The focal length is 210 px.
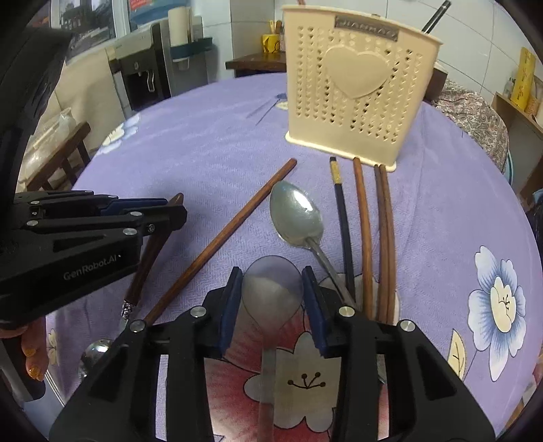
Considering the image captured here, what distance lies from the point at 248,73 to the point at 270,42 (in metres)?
0.29

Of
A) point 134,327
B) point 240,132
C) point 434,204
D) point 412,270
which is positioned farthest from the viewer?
point 240,132

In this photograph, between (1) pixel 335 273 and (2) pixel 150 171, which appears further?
(2) pixel 150 171

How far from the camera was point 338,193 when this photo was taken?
17.4 centimetres

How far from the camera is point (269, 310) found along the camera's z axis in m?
0.12

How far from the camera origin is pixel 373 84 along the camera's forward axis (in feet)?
0.45

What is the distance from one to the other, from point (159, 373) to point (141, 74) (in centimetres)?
101.6

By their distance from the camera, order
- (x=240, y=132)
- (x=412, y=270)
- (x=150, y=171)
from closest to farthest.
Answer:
(x=412, y=270) < (x=150, y=171) < (x=240, y=132)

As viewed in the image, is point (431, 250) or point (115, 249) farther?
point (431, 250)

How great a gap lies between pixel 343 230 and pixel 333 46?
15.6cm

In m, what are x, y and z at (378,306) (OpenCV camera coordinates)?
(0.070, 0.058, 0.116)

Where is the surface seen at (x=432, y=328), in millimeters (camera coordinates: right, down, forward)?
(116, 79, 102)

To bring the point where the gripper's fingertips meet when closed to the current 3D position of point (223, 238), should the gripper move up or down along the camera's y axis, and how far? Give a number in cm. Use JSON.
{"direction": "up", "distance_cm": 2.2}

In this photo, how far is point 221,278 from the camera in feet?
0.44

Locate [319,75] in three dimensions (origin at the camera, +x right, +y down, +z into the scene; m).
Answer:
(0.043, -0.131, 0.154)

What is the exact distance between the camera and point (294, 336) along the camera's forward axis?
110 mm

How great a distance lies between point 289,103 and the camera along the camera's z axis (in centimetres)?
19.3

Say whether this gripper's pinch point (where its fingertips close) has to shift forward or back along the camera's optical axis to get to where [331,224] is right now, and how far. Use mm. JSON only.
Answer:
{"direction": "forward", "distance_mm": 30}

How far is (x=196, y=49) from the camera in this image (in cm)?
56.4

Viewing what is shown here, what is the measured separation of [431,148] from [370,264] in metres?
0.25

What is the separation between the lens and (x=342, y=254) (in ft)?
0.47

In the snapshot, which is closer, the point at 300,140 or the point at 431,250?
the point at 431,250

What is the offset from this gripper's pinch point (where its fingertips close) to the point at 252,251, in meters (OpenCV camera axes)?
(-0.015, -0.014, 0.017)

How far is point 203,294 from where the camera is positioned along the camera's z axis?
126mm

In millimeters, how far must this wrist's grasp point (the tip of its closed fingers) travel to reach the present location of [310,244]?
36

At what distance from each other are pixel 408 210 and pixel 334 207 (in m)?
0.07

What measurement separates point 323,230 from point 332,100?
0.12 meters
